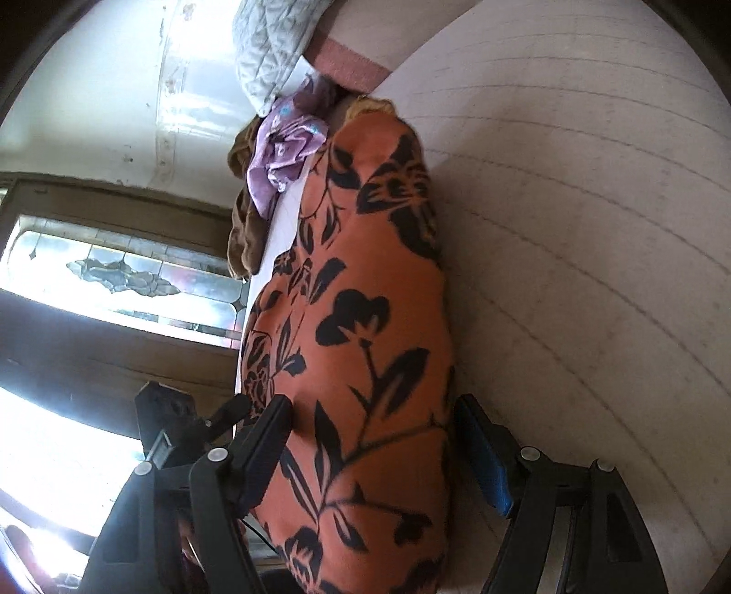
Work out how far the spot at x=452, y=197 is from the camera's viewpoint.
151 millimeters
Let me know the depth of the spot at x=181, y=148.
754 millimeters
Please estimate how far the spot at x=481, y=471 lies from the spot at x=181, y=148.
1258 millimeters
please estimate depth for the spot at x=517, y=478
65 millimeters
